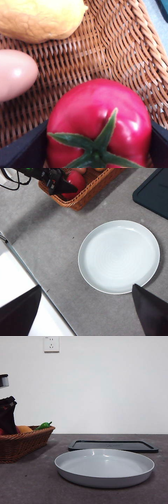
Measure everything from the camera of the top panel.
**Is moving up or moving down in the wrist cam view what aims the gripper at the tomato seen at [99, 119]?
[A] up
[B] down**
A

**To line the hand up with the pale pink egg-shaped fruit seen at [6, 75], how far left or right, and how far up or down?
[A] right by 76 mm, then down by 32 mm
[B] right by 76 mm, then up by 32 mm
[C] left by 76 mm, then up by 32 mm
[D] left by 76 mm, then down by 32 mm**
C

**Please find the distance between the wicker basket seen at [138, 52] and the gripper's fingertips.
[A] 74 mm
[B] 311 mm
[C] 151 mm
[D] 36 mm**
A

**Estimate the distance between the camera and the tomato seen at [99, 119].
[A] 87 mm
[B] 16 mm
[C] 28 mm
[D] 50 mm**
A

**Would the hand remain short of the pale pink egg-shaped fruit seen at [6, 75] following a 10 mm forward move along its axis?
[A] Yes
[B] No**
A

